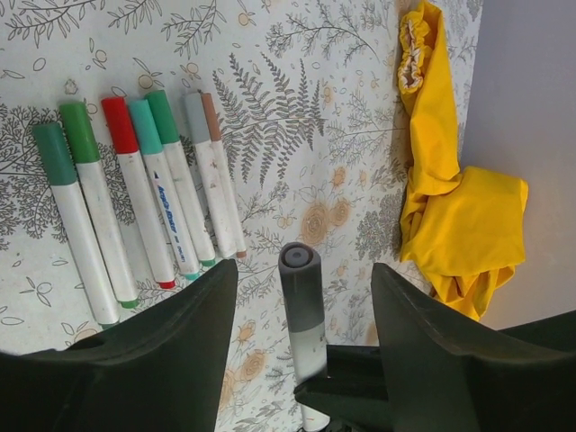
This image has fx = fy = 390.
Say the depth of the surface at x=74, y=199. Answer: The camera is 20.8 centimetres from the surface at x=74, y=199.
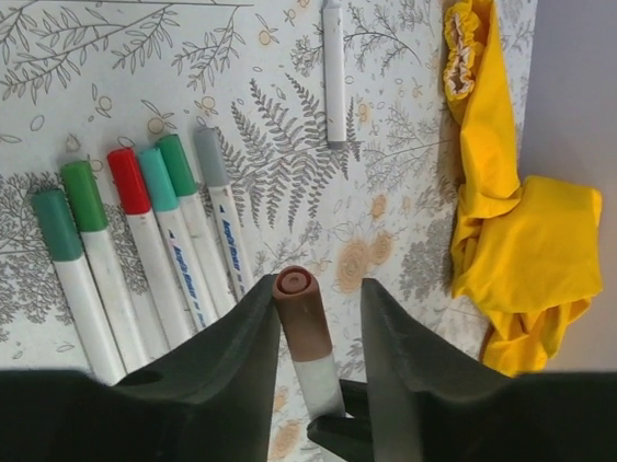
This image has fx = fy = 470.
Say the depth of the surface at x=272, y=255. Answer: The camera is 31.2 centimetres from the surface at x=272, y=255.
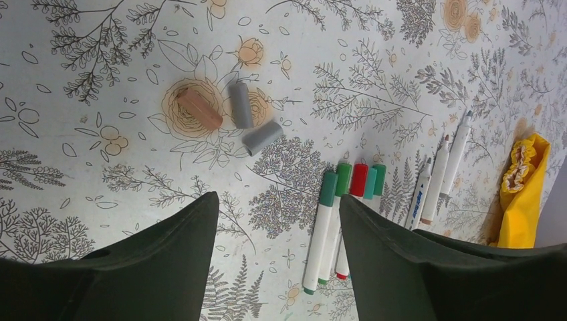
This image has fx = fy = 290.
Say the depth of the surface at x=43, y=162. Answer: The camera is 15.6 centimetres from the surface at x=43, y=162.
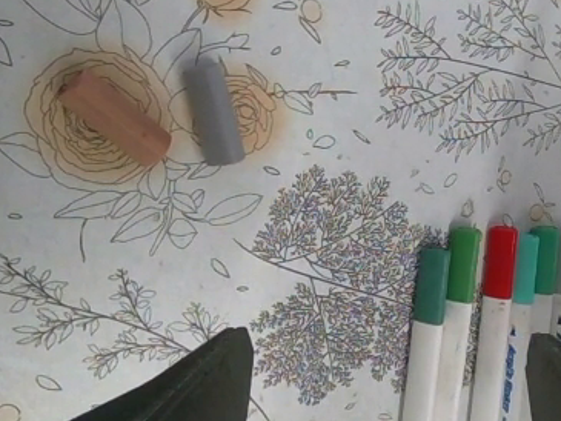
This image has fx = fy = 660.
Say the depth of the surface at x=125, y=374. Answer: The camera is 22.1 centimetres from the surface at x=125, y=374.
